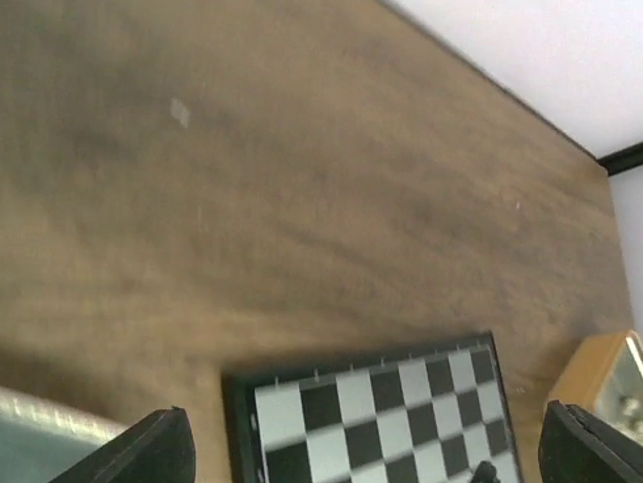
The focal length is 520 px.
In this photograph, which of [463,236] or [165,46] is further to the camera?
[463,236]

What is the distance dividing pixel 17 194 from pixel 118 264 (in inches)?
2.43

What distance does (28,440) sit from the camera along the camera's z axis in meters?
0.253

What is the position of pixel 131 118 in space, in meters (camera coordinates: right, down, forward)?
(-0.119, -0.078, 0.336)

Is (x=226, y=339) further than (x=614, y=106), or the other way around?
(x=614, y=106)

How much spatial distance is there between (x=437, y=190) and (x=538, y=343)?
0.213 metres

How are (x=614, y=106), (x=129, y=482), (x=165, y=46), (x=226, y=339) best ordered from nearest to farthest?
(x=129, y=482), (x=226, y=339), (x=165, y=46), (x=614, y=106)

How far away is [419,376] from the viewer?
406 mm

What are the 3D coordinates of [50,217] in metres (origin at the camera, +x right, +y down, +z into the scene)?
(-0.146, -0.013, 0.290)

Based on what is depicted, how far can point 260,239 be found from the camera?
0.371m

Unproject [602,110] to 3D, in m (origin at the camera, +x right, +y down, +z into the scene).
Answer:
(0.438, -0.204, 0.765)

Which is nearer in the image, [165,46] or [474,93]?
[165,46]

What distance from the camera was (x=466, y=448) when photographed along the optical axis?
41.6 cm

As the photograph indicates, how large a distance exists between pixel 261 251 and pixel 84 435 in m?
0.157

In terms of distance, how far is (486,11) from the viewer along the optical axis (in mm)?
604

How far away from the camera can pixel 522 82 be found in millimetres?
717

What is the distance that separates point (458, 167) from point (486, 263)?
0.360ft

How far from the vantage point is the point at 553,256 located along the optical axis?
0.637 meters

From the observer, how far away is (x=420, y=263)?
472mm

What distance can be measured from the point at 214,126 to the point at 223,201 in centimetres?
5.6

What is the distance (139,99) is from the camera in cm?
34.4

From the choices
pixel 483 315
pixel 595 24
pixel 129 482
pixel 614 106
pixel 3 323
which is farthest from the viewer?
pixel 614 106

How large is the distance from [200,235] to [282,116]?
13.1cm
